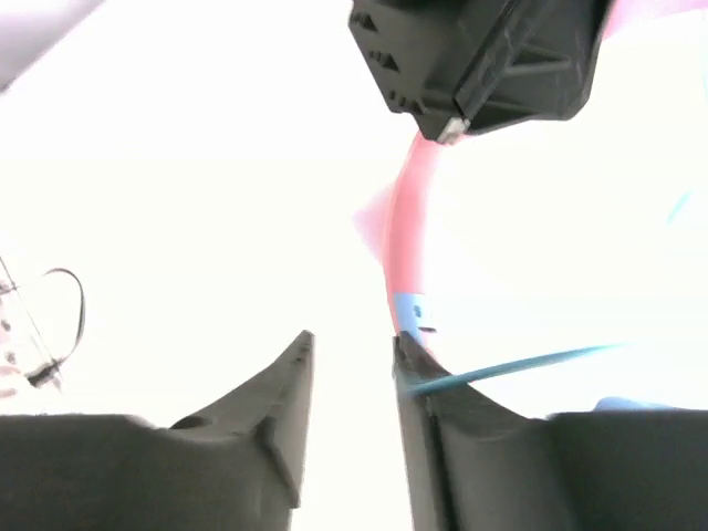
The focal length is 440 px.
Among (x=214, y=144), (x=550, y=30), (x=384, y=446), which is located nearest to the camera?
(x=550, y=30)

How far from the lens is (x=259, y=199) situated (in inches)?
13.48

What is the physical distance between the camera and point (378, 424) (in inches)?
12.62

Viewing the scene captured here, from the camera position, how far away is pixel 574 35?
0.136 meters

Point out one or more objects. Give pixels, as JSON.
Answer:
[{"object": "headband", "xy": [404, 221]}, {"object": "cable", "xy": [520, 363]}]

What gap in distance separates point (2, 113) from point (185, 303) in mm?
247

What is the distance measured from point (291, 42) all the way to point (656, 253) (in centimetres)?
31.4

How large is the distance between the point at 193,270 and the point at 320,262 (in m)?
0.105

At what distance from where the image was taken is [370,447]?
0.321 m

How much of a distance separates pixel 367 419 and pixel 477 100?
0.260 m

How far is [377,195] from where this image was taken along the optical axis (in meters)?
0.328

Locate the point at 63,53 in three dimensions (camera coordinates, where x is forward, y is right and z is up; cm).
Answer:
(37.5, -25.9, 19.3)

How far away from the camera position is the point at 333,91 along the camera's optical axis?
0.337 meters

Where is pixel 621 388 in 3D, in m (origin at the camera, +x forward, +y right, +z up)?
(0.295, 0.180, -0.080)

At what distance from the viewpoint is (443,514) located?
0.082 m

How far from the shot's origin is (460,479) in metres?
0.068

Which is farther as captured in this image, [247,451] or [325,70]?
[325,70]

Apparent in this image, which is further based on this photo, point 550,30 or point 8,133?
point 8,133
